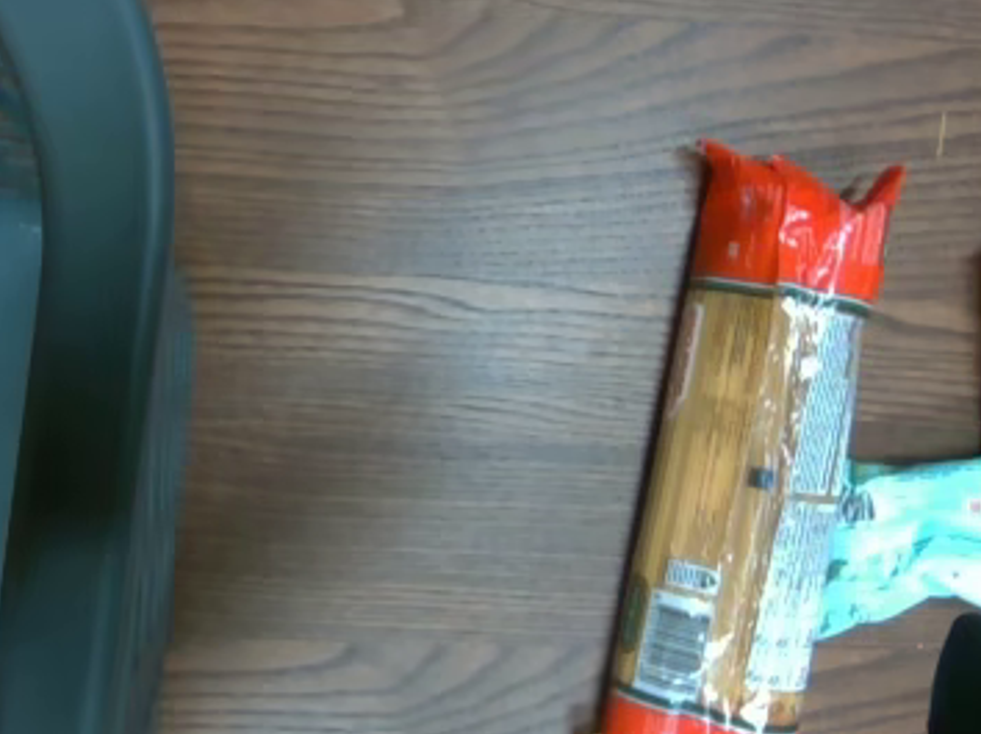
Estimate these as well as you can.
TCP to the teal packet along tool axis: 244 millimeters
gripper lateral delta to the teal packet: 224 millimeters right
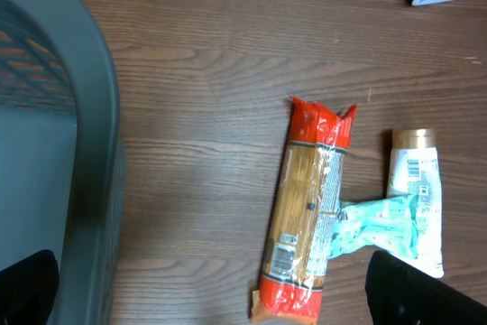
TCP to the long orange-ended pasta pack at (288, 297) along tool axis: 191 millimeters
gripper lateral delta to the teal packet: 224 millimeters right
